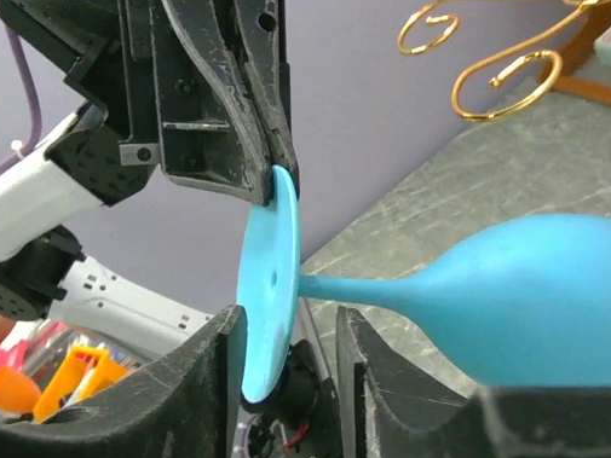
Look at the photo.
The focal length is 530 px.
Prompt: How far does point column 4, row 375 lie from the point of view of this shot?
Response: Roughly 104.0 cm

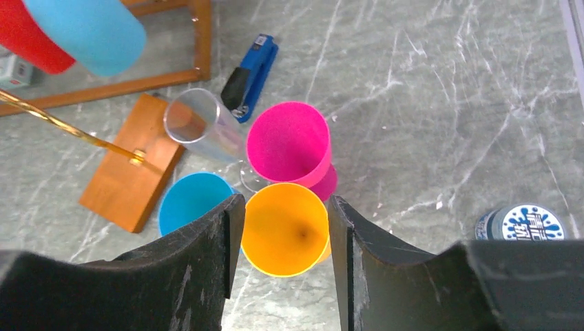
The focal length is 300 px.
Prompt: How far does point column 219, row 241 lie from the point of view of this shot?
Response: Roughly 10.6 cm

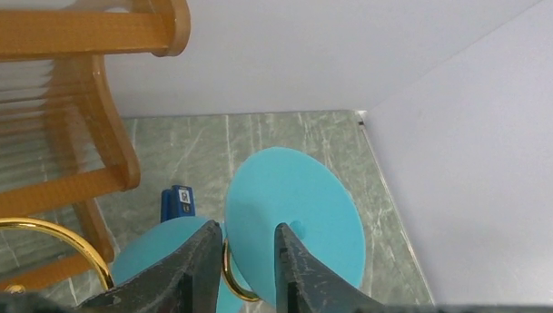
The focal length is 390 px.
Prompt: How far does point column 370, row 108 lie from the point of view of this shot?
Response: Roughly 86.0 cm

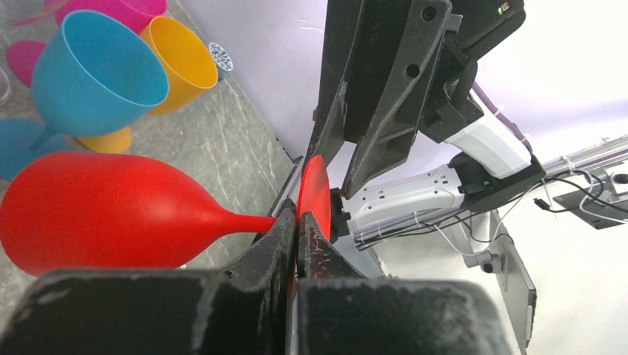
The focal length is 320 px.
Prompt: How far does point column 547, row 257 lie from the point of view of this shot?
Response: Roughly 104.3 cm

